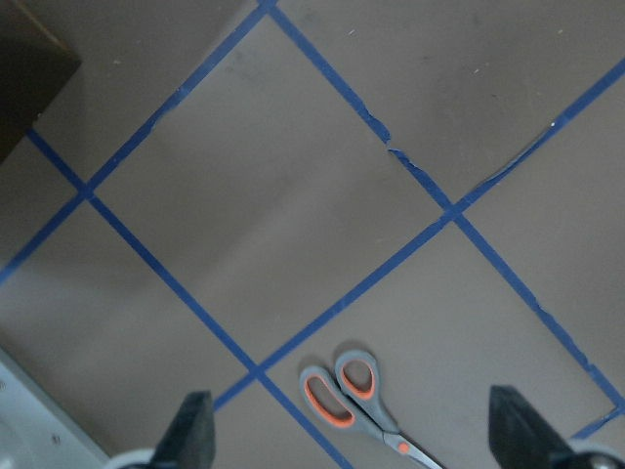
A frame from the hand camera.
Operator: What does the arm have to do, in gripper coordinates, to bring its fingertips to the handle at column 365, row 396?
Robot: 3.4 cm to the right / 11.9 cm down / 25.3 cm forward
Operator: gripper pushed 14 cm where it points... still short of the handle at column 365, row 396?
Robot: Yep
